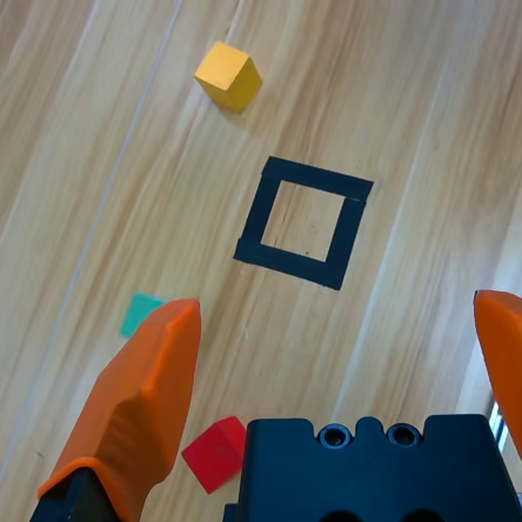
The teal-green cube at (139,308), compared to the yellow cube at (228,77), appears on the left side in the image.
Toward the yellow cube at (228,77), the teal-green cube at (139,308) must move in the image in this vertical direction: up.
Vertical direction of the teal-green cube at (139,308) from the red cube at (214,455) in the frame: up
